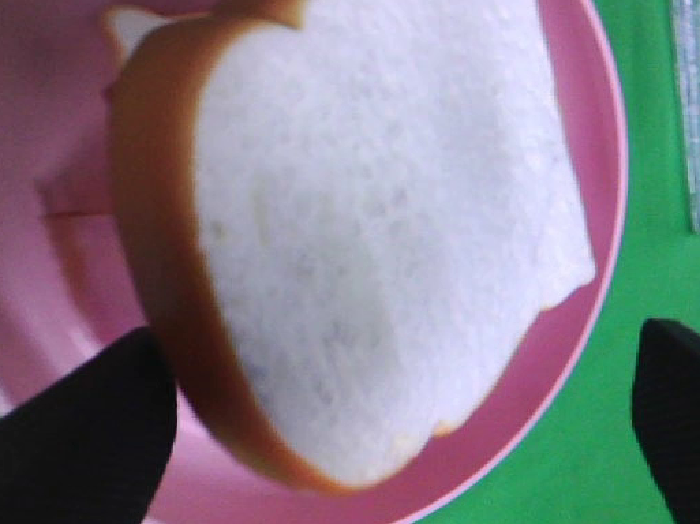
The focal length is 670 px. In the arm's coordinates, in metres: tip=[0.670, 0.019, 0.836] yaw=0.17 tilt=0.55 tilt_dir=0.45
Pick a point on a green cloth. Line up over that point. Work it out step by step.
Green cloth: pixel (575, 489)
Spot straight below the gripper: (237, 240)
Offset right in the picture ≈ 0.156 m
Offset up in the picture ≈ -0.141 m
Picture right, in the arm's axes = (cos(yaw), sin(yaw)) = (cos(0.17), sin(0.17)) = (0.986, 0.169)
Picture up, in the arm's axes = (-sin(yaw), cos(yaw)) = (-0.169, 0.986)
Move = offset right × picture right + offset up × picture up = 0.156 × (0.986, 0.169) + (-0.141) × (-0.169, 0.986) = (0.178, -0.113) m
Target = tip + move = (0.670, 0.019) + (0.178, -0.113) = (0.848, -0.094) m
Distance to move = √(0.178² + (-0.113)²) = 0.211 m
Lined up before moving (within 0.02 m)? 0.211 ≥ 0.02, so no
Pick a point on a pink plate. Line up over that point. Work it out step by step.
Pink plate: pixel (49, 285)
Spot straight below the gripper: (237, 240)
Offset right in the picture ≈ -0.049 m
Offset up in the picture ≈ -0.004 m
Picture right, in the arm's axes = (cos(yaw), sin(yaw)) = (cos(0.17), sin(0.17)) = (0.986, 0.169)
Picture up, in the arm's axes = (-sin(yaw), cos(yaw)) = (-0.169, 0.986)
Move = offset right × picture right + offset up × picture up = -0.049 × (0.986, 0.169) + (-0.004) × (-0.169, 0.986) = (-0.048, -0.012) m
Target = tip + move = (0.670, 0.019) + (-0.048, -0.012) = (0.622, 0.007) m
Distance to move = √((-0.048)² + (-0.012)²) = 0.049 m
Lined up before moving (within 0.02 m)? 0.049 ≥ 0.02, so no
